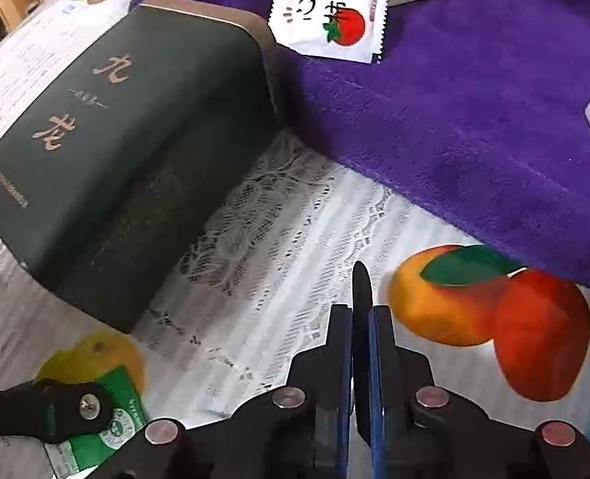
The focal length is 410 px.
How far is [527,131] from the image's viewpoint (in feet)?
0.54

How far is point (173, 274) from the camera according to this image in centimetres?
16.2

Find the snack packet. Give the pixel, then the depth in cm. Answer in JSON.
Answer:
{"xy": [328, 6], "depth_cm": 19.1}

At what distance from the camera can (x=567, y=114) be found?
0.17 metres

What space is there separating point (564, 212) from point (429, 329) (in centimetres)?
6.4

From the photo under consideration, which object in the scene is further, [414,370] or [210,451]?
[414,370]

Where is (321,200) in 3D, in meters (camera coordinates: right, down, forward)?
(0.011, -0.016, 0.168)

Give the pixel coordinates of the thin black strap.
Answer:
[360,293]

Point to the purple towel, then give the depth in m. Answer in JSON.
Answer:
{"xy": [470, 108], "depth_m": 0.174}

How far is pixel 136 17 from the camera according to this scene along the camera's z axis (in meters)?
0.15

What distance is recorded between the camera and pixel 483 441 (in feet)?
0.21

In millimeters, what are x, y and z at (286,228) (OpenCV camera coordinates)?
(-4, -4, 165)

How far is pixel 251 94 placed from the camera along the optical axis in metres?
0.15

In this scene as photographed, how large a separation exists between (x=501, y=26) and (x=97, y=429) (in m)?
0.30

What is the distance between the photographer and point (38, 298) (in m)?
0.17

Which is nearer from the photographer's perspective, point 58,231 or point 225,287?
point 58,231

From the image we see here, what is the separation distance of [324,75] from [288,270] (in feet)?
0.25

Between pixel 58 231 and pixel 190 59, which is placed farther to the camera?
pixel 190 59

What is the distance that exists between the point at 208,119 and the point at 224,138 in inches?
0.57

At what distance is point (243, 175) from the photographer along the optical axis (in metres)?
0.17
